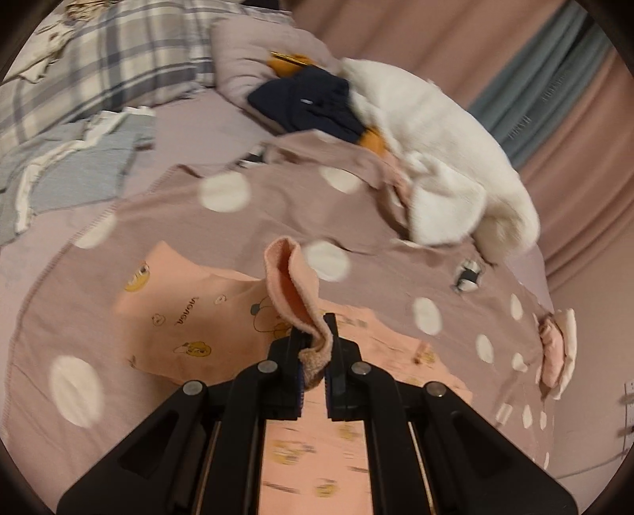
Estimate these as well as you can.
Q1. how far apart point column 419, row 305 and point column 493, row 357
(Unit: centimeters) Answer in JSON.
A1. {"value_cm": 25.4}

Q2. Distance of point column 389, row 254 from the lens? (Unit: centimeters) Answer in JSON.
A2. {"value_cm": 40.1}

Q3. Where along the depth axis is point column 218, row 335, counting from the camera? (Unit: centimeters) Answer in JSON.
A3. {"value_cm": 12.9}

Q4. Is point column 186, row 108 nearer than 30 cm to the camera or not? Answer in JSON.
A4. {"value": false}

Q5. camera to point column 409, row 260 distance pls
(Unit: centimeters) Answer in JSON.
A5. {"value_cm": 41.5}

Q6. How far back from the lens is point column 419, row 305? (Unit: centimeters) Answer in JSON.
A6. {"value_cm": 37.1}

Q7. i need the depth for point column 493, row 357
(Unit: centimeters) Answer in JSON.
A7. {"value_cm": 39.1}

